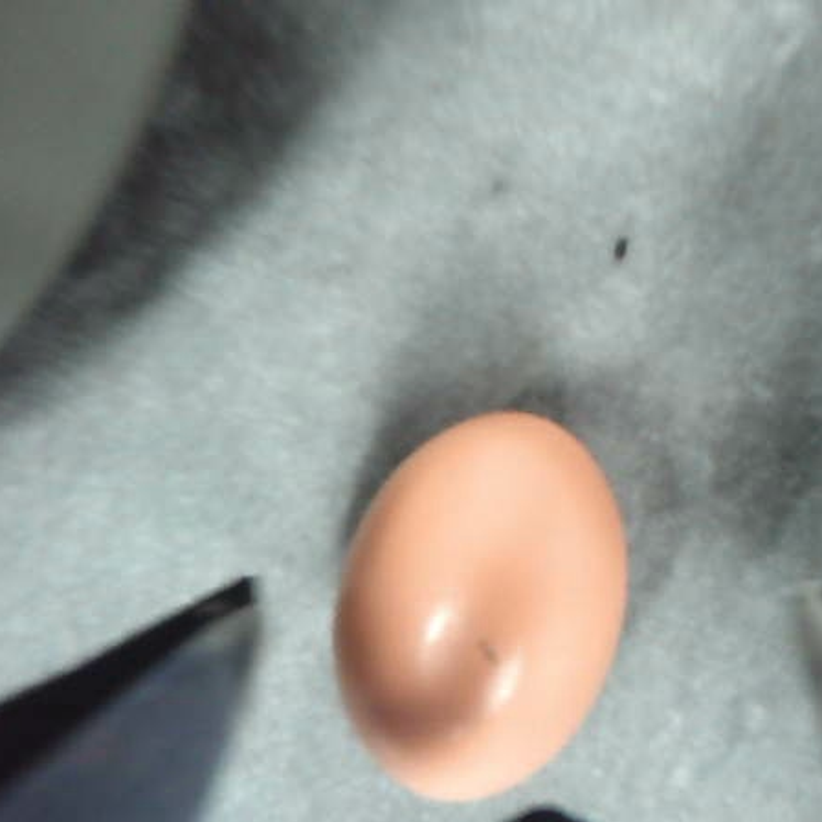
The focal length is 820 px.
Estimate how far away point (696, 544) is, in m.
0.147
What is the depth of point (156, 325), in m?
0.152
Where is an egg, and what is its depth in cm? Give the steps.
Position in the image: (483, 602)
Opposite edges: (433, 798), (529, 414)
Apparent size = sqrt((529 - 433)^2 + (798 - 414)^2) = 396 px
Real size ≈ 5.9 cm
Depth = focal length * real size / apparent size = 820 * 5.9 / 396 = 12.2 cm
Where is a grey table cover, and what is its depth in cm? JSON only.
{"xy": [811, 276], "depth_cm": 14.4}
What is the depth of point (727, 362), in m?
0.146
